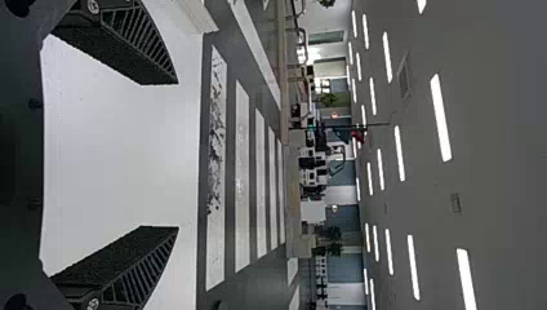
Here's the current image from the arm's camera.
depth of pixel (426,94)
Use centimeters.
453.1 cm
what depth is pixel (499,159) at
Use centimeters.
271.0 cm
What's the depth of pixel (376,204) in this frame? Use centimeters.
960.6 cm
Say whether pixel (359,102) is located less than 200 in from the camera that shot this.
no
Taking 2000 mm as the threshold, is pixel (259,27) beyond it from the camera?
yes
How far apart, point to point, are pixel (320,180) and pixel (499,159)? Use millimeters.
7302 mm
